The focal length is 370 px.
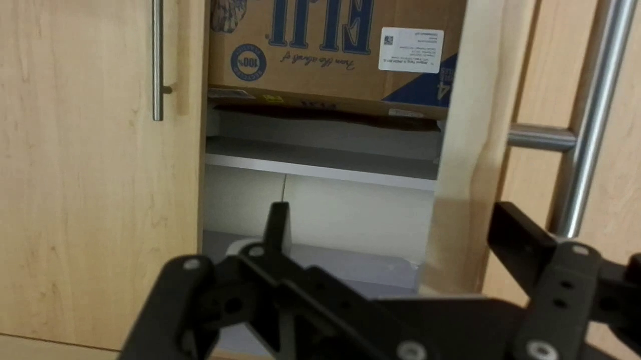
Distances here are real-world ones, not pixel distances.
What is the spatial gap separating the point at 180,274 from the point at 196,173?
0.404 meters

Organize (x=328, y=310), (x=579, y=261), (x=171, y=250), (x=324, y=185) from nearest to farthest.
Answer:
(x=328, y=310) → (x=579, y=261) → (x=171, y=250) → (x=324, y=185)

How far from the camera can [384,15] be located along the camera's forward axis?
455 millimetres

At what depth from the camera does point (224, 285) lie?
0.360ft

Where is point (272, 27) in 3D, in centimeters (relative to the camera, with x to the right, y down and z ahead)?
(-6.4, -19.5, 46.5)

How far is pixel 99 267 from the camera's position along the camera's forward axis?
521 mm

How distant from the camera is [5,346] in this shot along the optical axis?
55.6 centimetres

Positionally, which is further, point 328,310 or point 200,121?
point 200,121

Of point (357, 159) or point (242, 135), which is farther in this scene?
point (242, 135)

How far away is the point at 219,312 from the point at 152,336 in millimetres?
33

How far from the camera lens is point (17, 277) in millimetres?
533

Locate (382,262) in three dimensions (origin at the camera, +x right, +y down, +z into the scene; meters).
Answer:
(0.105, 0.145, 0.650)

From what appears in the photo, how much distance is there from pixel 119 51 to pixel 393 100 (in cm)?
35.1

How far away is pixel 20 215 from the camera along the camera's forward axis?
0.510 m

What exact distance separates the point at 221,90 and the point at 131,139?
0.440ft

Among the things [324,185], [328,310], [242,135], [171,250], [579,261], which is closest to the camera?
[328,310]

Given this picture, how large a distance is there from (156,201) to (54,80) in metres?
0.198

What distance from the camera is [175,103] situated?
1.530ft

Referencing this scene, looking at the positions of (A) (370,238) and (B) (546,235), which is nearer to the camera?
(B) (546,235)

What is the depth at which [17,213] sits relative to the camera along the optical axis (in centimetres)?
51.0

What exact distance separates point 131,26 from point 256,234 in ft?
1.221

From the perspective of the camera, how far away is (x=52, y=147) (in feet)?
1.596

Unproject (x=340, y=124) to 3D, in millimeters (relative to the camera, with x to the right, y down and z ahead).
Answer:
(33, -106, 691)
